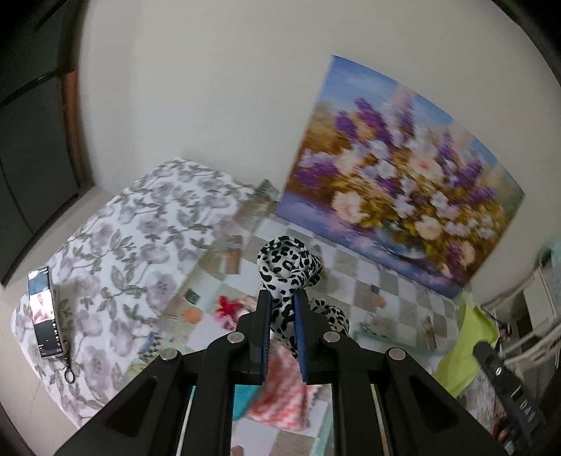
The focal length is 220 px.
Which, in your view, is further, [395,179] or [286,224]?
[286,224]

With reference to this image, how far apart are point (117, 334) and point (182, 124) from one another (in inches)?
23.18

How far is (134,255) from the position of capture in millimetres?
356

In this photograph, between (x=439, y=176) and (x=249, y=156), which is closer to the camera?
(x=439, y=176)

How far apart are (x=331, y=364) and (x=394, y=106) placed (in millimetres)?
452

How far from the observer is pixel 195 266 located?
0.360 metres

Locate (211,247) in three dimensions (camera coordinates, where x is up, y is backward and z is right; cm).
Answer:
(-1.3, -39.6, -13.0)

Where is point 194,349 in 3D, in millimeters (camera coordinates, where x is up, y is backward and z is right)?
(-168, -285, -131)

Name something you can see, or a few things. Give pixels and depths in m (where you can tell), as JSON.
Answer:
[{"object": "floral-covered bed", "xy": [133, 267], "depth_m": 0.340}, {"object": "flower painting", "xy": [396, 182], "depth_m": 0.399}, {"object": "pink-and-white checked cloth", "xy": [281, 393], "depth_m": 0.246}, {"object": "teal cloth", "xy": [245, 400], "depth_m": 0.190}, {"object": "green cloth", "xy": [470, 347]}, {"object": "black-and-white leopard-print scrunchie", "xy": [288, 263], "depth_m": 0.133}]

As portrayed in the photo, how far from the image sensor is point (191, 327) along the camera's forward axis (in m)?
0.306

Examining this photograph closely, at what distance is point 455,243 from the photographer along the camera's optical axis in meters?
0.410

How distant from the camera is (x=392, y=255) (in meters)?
0.481

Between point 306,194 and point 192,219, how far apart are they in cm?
26.1

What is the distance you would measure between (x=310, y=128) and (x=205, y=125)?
31.9 cm

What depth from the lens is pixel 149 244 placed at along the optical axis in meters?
0.381

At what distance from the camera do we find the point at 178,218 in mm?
443

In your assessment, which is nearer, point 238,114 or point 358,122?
point 358,122

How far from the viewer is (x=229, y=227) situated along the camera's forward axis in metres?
0.443
